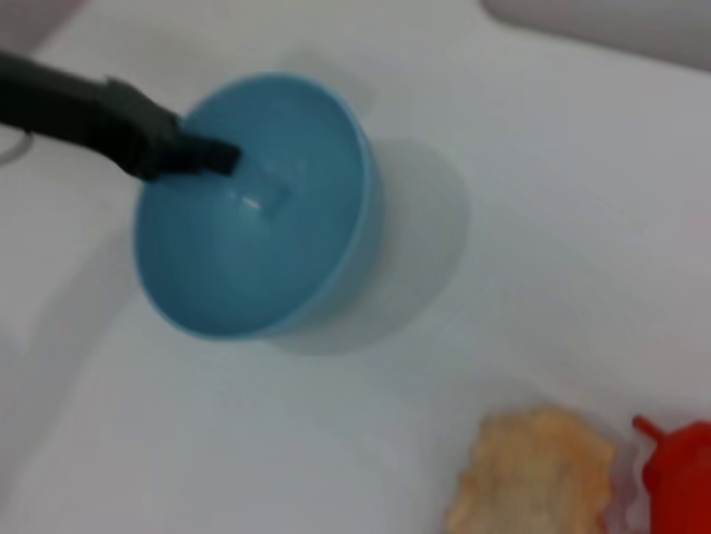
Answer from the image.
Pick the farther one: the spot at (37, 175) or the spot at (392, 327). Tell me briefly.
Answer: I'd go with the spot at (37, 175).
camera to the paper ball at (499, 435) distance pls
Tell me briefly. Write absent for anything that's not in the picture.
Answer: absent
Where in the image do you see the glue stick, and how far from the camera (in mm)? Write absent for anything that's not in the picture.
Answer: absent
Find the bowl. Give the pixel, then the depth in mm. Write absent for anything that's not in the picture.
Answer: (261, 217), 404 millimeters
